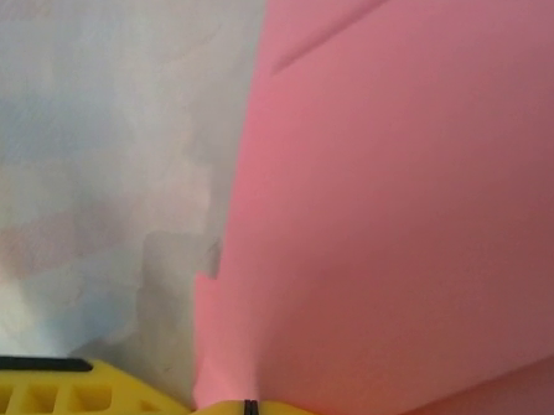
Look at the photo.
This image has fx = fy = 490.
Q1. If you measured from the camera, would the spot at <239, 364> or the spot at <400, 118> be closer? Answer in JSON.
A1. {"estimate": "spot at <400, 118>"}

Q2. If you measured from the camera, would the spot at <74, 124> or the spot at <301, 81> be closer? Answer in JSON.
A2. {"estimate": "spot at <301, 81>"}

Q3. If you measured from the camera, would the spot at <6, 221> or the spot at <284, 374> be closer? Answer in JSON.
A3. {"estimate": "spot at <284, 374>"}

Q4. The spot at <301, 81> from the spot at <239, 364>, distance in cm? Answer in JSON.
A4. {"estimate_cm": 5.8}

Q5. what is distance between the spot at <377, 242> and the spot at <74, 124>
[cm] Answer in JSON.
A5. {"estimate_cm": 9.0}

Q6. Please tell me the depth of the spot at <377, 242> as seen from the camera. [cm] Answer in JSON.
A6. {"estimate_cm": 7.1}

